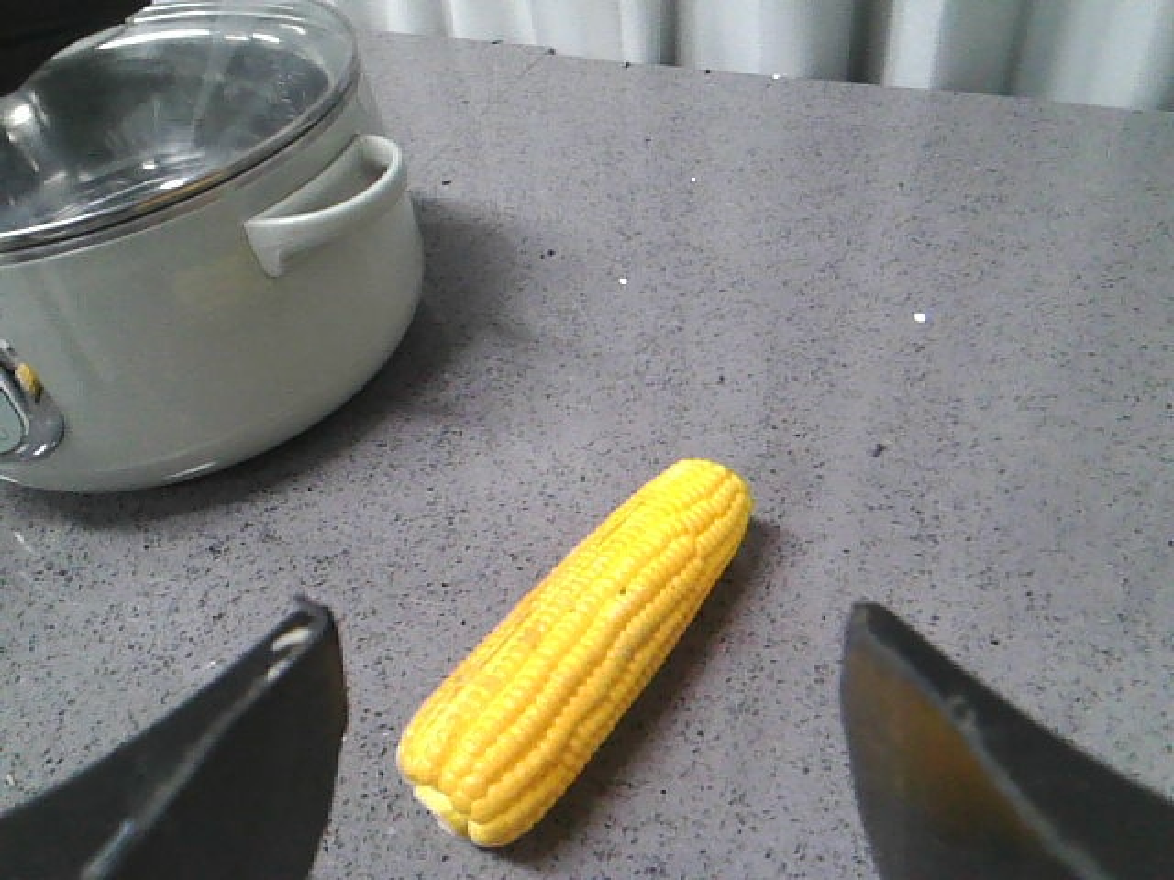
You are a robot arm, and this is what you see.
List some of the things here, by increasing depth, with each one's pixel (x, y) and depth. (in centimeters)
yellow corn cob: [499, 741]; 25.4 cm
gray pot: [210, 239]; 33.0 cm

